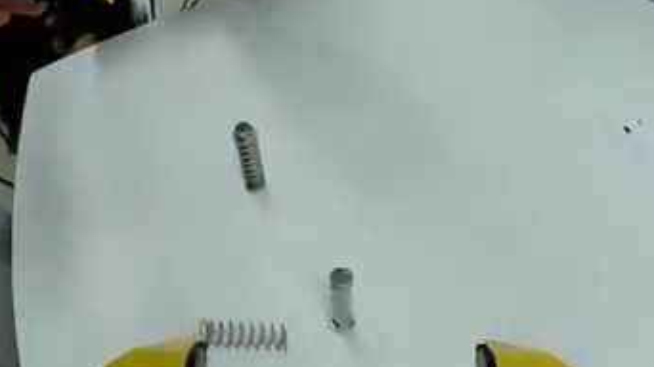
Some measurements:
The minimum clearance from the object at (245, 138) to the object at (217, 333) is 10.5cm.
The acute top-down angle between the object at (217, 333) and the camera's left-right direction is 2 deg.
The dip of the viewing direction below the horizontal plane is 49 deg.
